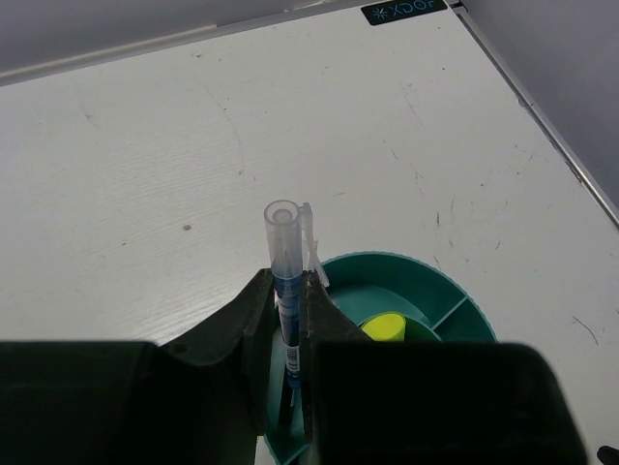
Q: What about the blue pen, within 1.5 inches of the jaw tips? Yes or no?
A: Yes.
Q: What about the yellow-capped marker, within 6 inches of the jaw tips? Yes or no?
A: Yes.
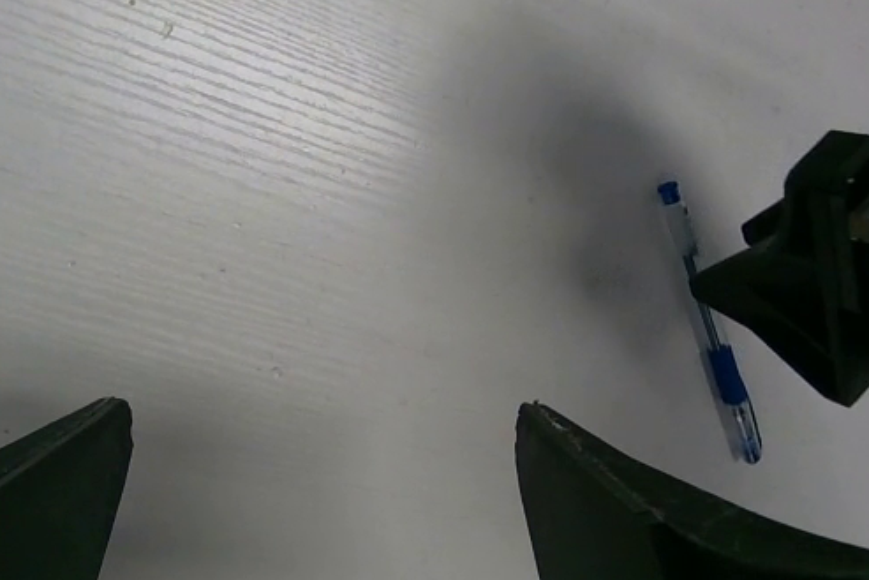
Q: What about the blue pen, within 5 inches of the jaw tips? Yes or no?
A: No.
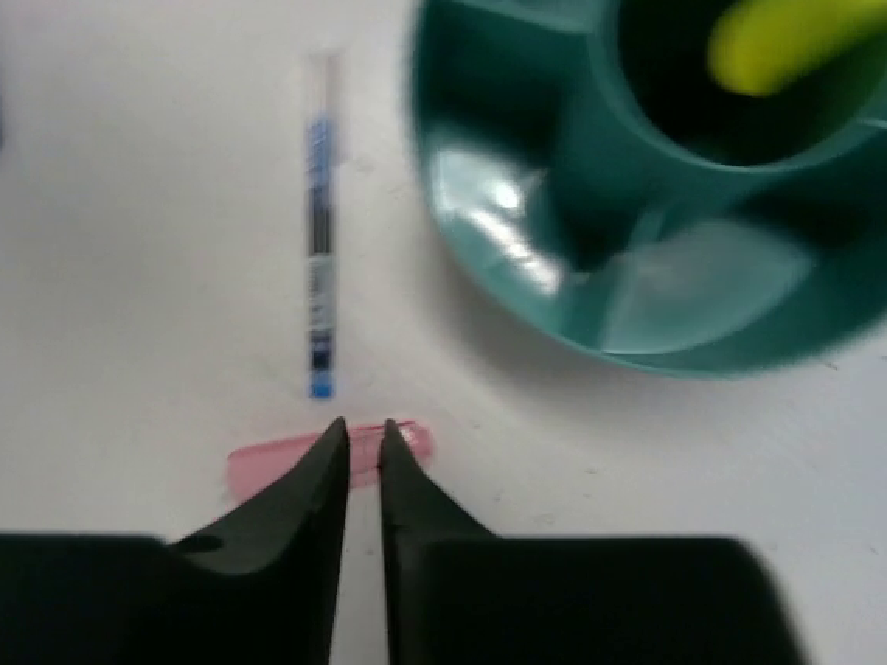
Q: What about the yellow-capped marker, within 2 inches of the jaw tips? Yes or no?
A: No.
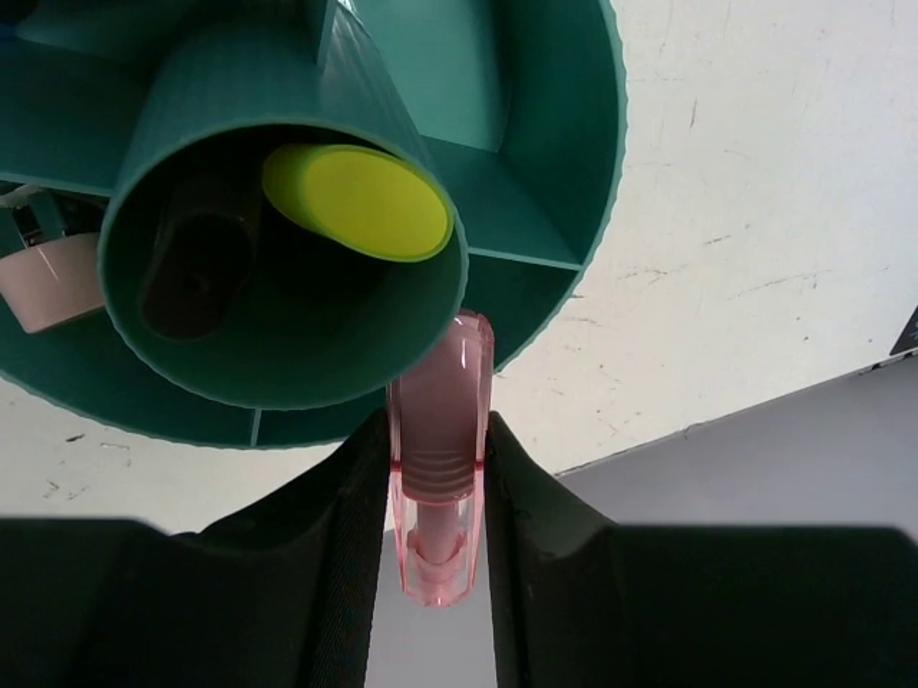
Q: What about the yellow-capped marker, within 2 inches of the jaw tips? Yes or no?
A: No.
